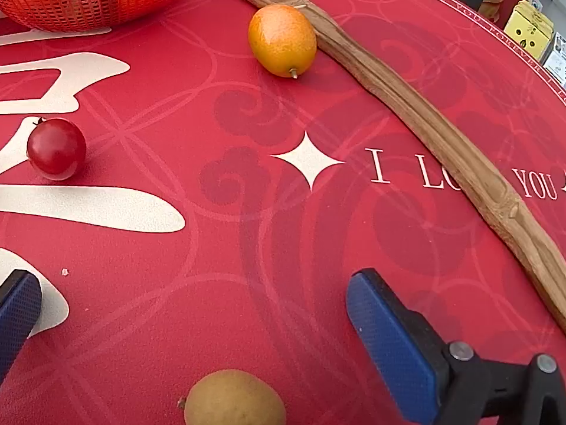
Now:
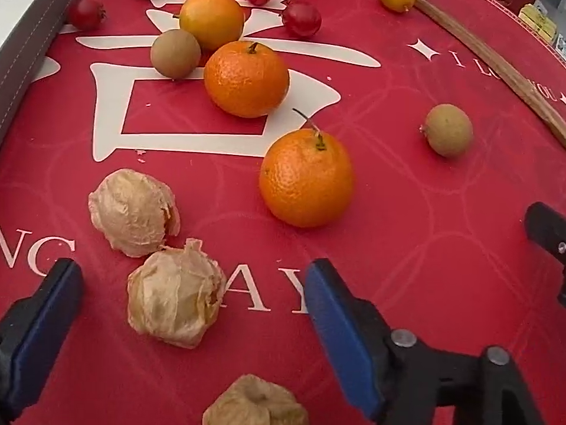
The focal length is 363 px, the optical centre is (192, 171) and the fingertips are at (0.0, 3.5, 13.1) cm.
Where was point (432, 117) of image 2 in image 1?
[198, 396]
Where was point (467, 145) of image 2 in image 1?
out of view
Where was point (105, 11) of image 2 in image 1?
out of view
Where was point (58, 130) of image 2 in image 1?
out of view
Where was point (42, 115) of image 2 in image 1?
out of view
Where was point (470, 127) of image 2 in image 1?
[281, 416]
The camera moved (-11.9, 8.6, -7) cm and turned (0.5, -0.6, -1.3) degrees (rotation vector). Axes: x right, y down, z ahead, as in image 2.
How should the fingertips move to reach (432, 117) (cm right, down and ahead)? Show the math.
Same point in image 1: (198, 396)
Lens distortion: too large to triangulate
Depth by eye ≈ 14.7 cm
Right of the camera ≈ 11.7 cm
Down from the camera ≈ -2.6 cm
From the fingertips = (right, down, depth) − fingertips = (11.7, -2.6, 14.7) − (0.0, 3.5, 13.1) = (11.7, -6.1, 1.6) cm
Between the fingers? no
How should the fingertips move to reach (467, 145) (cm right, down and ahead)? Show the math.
Same point in image 1: out of view, so can't triangulate
Depth by eye ≈ 14.1 cm
Right of the camera ≈ 13.6 cm
Down from the camera ≈ -1.3 cm
From the fingertips = (right, down, depth) − fingertips = (13.6, -1.3, 14.1) − (0.0, 3.5, 13.1) = (13.6, -4.8, 1.0) cm
Between the fingers? no
